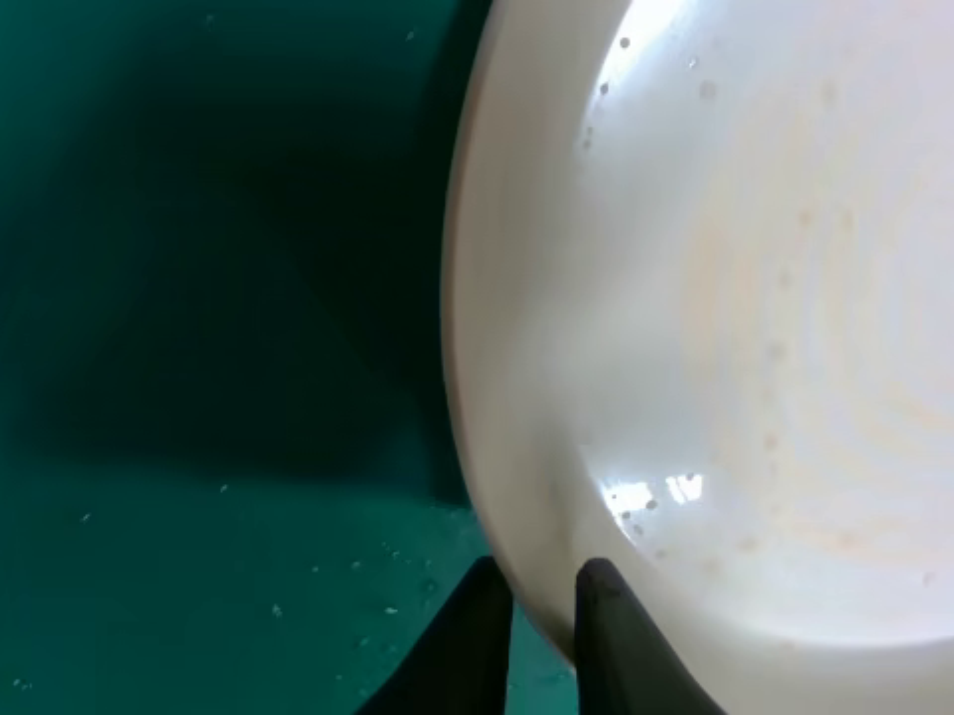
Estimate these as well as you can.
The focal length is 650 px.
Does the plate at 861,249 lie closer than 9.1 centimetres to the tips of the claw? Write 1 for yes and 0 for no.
1
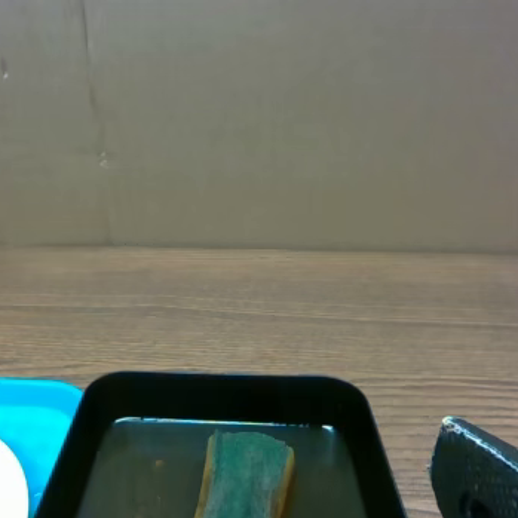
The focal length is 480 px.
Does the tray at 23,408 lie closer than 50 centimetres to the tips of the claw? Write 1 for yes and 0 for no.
1
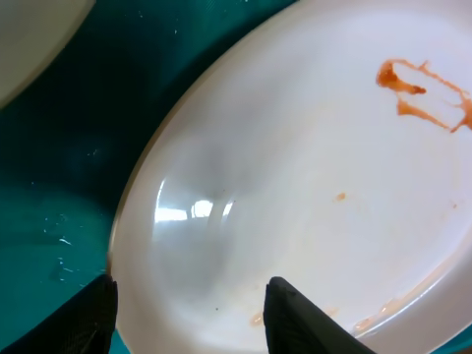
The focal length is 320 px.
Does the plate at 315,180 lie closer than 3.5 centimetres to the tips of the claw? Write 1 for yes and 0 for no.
0
